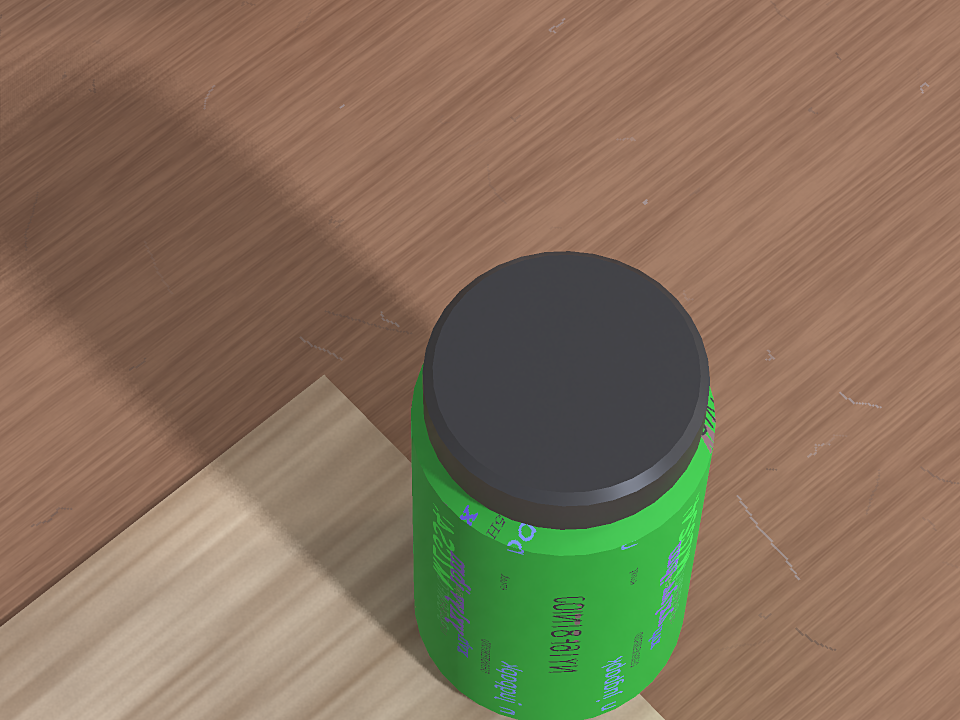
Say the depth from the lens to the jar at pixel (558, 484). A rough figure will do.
62 cm.
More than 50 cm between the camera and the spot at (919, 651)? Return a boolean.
True
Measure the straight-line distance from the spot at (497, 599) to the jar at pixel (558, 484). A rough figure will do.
5 cm.
